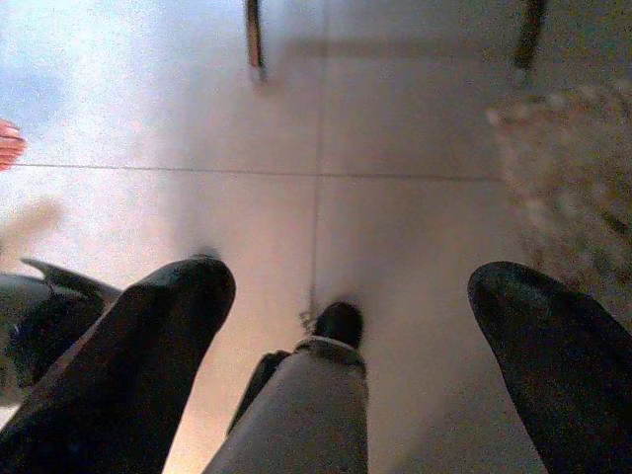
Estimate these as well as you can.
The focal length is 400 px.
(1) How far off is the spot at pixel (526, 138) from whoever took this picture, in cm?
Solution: 61.5 centimeters
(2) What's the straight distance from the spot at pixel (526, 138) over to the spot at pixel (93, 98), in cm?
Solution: 70.3 centimeters
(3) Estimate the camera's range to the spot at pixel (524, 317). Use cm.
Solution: 8.0 centimeters
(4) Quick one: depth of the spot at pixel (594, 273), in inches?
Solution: 23.4 inches
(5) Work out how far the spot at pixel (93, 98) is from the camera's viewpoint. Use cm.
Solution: 66.1 centimeters
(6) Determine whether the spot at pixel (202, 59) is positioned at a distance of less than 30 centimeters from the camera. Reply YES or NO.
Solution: NO
